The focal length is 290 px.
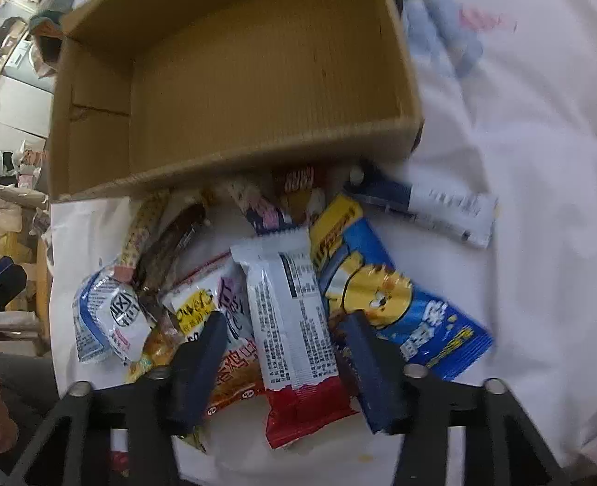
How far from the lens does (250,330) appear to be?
13.8cm

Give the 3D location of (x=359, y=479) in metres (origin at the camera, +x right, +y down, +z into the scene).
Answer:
(0.044, 0.160, 0.142)

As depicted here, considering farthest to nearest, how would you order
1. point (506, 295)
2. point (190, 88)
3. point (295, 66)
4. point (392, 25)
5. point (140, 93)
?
point (140, 93) > point (190, 88) > point (295, 66) > point (506, 295) > point (392, 25)

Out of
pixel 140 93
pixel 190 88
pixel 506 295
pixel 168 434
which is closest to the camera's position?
pixel 168 434

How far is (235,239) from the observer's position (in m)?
0.204

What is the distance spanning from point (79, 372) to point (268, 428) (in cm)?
31.4

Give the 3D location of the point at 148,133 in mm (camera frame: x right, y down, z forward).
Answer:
(-154, -114, 251)

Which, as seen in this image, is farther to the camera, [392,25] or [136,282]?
[136,282]

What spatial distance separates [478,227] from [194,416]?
0.520 ft

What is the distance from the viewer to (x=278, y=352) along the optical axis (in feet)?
0.394

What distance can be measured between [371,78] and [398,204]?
0.329ft

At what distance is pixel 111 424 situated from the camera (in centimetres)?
5.7

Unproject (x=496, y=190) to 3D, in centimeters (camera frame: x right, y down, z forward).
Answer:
(11.7, -3.1, 13.7)

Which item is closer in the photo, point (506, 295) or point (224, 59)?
point (506, 295)

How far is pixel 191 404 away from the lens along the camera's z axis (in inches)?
2.63

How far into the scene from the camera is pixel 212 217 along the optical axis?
214 mm

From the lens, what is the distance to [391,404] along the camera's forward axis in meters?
0.065

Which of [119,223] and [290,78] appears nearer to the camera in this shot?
[290,78]

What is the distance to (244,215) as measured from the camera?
18.5 cm

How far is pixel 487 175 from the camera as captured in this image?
0.459 feet

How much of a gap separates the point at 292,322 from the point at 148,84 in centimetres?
29.0

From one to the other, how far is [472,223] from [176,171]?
15.8 centimetres

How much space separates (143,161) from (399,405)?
0.294 metres
